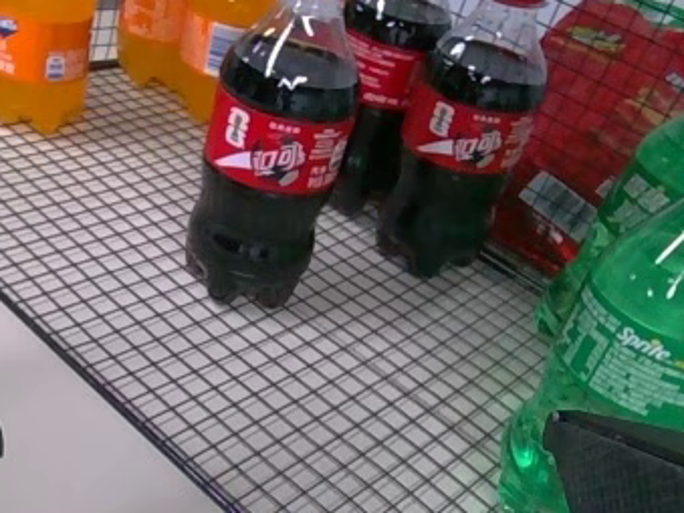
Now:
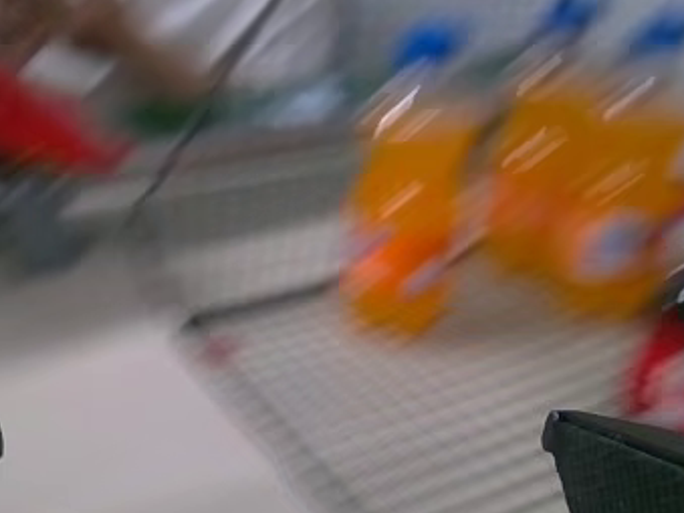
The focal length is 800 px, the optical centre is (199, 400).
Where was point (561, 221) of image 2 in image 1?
[189, 30]
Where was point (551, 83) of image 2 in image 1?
out of view
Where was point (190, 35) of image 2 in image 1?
out of view
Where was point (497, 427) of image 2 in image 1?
[123, 207]
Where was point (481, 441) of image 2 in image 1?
[108, 218]
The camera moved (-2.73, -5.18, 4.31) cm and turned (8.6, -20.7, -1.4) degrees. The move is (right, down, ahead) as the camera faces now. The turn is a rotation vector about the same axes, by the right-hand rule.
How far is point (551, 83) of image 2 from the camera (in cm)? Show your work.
Same point in image 1: out of view, so can't triangulate
Depth by eye ≈ 43.9 cm
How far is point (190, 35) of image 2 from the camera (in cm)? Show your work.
Same point in image 1: out of view, so can't triangulate
Depth by eye ≈ 95.2 cm
